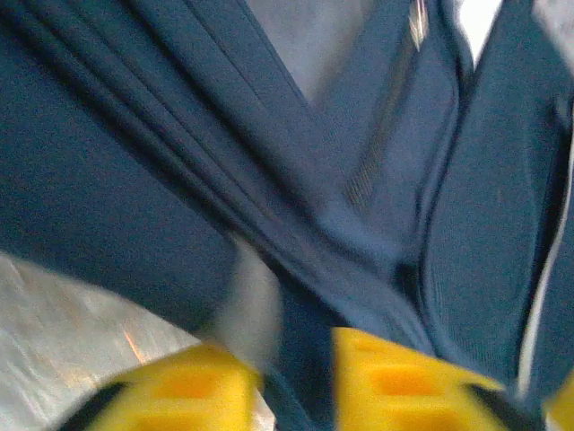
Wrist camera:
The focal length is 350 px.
### Does the camera see pixel (165, 66) from a shorter distance than pixel (422, 384)?
nope

### Which is nearer to the camera, would you say: pixel (401, 386) or pixel (238, 173)?
pixel (401, 386)

### Determine whether pixel (99, 296) is positioned at a distance of less than 30cm from the camera.
yep

### Quick sanity check: pixel (298, 199) more than 7cm out from the camera?
yep

### depth from camera for pixel (298, 180)
I need it in cm.
approx. 14.4cm

